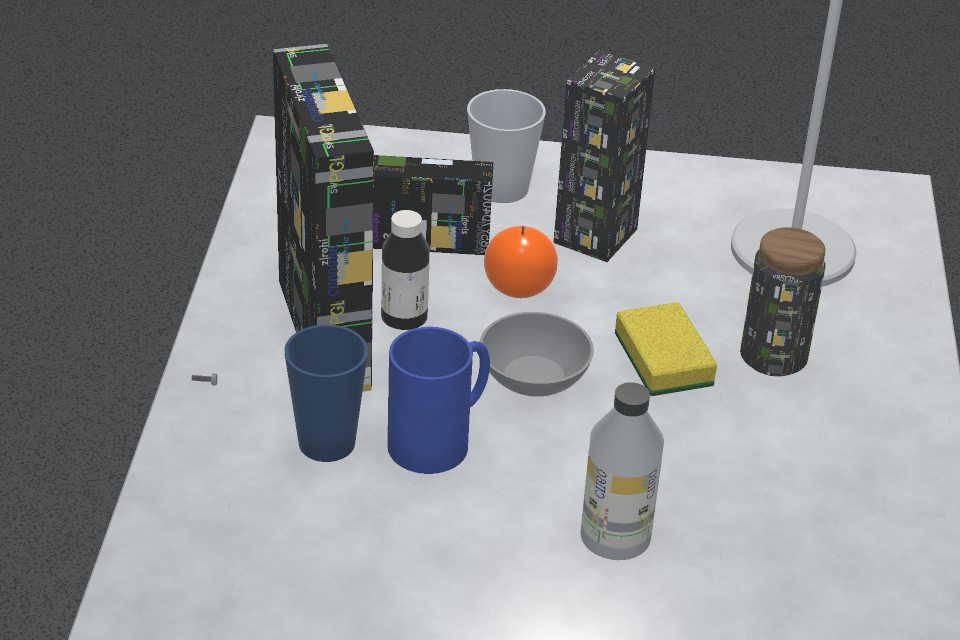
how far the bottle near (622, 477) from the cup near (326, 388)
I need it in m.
0.28

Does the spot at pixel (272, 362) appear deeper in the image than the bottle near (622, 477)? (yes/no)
Yes

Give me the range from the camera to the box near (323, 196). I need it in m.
1.74

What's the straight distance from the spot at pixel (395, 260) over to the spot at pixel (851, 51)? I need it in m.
2.25

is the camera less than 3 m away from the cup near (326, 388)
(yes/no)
Yes

